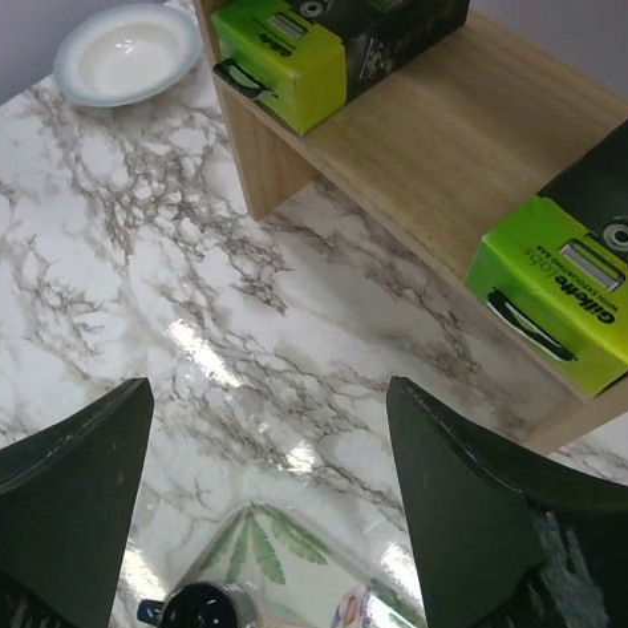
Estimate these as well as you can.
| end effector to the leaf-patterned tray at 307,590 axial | 3.1 cm |
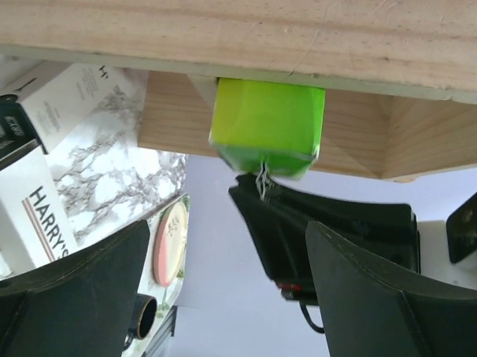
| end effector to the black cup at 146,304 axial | 8.2 cm |
